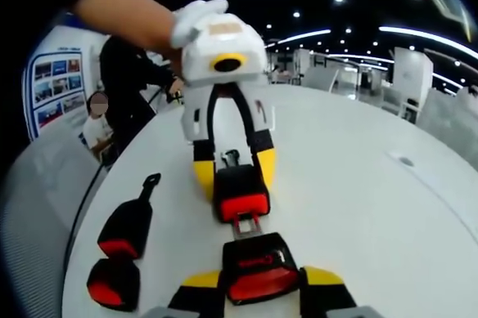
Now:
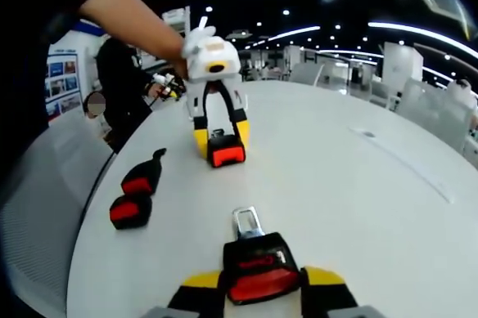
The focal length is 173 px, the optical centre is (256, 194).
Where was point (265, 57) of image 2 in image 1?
[275, 60]
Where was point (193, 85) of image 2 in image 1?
[192, 89]
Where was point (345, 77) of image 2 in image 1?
[354, 82]
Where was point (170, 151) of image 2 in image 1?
[166, 177]
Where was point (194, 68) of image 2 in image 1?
[190, 63]
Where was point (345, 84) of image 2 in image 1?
[355, 89]
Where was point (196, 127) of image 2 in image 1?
[196, 158]
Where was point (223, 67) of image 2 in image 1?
[238, 63]
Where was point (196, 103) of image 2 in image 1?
[196, 118]
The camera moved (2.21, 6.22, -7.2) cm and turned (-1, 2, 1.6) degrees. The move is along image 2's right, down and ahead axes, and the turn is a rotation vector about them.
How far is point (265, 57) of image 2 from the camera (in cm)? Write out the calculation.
Same point in image 1: (275, 60)
Lens distortion: too large to triangulate
Depth ≈ 480.6 cm
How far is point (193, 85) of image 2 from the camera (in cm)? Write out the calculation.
Same point in image 1: (192, 89)
Lens distortion: too large to triangulate
Depth ≈ 21.5 cm
